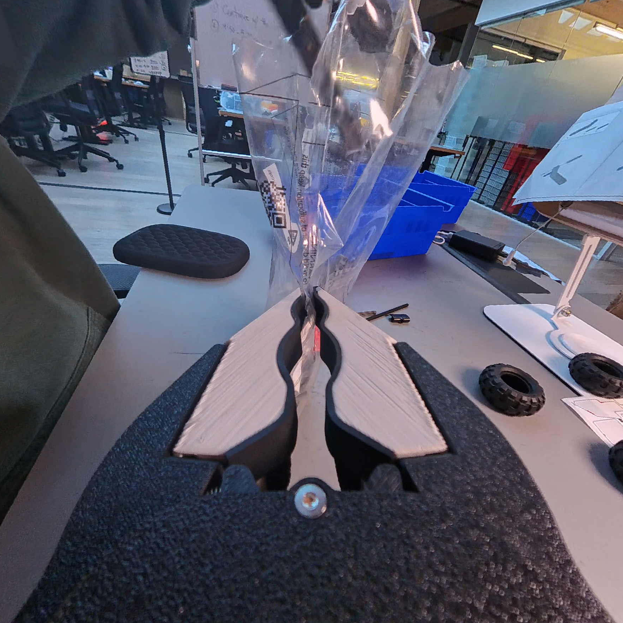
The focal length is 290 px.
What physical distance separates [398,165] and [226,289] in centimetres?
30.3

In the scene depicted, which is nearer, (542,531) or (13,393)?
(542,531)

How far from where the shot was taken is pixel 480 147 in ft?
16.487

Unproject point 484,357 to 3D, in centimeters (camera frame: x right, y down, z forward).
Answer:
(20.8, 5.6, 34.1)

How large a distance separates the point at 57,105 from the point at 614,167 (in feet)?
13.720

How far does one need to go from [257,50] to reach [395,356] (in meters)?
0.111

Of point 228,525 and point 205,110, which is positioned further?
point 205,110

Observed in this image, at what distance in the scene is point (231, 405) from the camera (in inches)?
2.92

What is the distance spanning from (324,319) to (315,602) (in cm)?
7.9

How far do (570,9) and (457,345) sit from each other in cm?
573.7

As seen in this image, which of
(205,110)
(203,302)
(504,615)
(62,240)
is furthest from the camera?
(205,110)

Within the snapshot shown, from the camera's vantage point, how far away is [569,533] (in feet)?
0.630

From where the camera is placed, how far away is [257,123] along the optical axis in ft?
0.343

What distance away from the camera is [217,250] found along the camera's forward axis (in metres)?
0.428

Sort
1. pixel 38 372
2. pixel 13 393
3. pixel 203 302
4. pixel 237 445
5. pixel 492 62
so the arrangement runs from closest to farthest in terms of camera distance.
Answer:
pixel 237 445 < pixel 13 393 < pixel 38 372 < pixel 203 302 < pixel 492 62

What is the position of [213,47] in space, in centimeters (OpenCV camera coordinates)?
(-65.2, -176.4, 196.1)

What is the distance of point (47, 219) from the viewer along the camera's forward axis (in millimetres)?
259

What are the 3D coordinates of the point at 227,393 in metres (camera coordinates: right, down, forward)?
(-0.023, 0.022, 0.078)

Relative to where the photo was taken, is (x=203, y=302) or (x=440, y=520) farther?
(x=203, y=302)

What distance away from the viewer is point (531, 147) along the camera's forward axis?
13.735 ft

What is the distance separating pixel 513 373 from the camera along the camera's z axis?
0.289 m

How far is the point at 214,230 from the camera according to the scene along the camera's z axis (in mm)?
544

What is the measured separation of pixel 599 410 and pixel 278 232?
0.376 m
